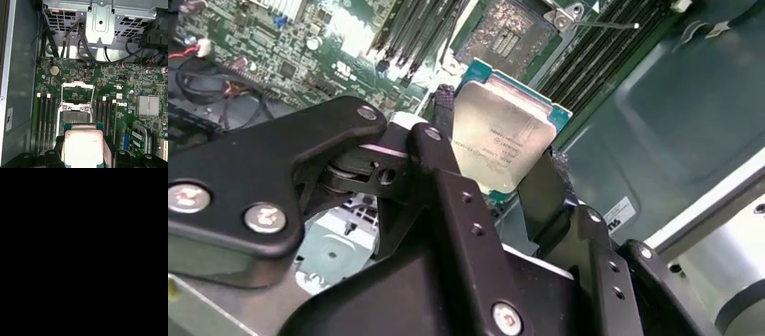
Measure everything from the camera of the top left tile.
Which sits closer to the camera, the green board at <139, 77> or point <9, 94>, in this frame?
point <9, 94>
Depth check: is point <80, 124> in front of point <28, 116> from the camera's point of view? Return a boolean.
true
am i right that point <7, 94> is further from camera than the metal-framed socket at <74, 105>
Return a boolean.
false
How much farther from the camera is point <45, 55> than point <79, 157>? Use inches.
about 6.4in
